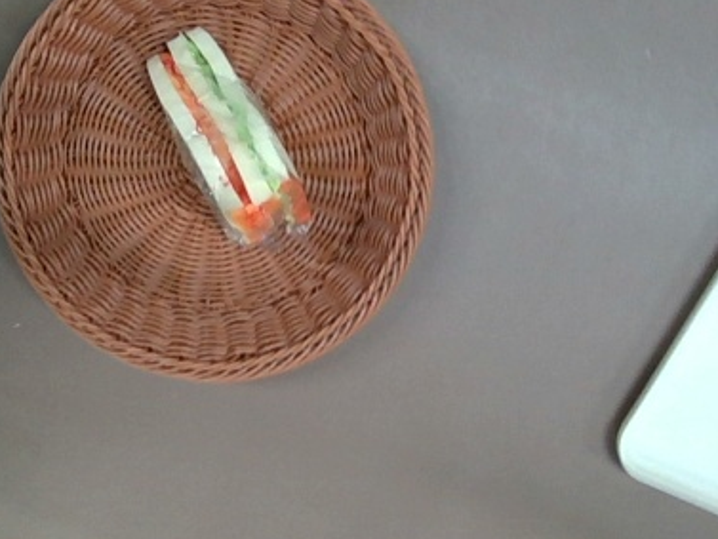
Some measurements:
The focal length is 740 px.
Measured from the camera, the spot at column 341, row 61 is 50 centimeters away.
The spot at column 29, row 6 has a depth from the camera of 49 centimeters.
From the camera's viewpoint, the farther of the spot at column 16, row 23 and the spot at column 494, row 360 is the spot at column 494, row 360.
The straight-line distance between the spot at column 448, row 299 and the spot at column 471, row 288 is 2 centimeters.
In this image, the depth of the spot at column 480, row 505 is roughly 63 centimeters.
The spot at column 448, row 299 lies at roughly 58 centimeters from the camera.
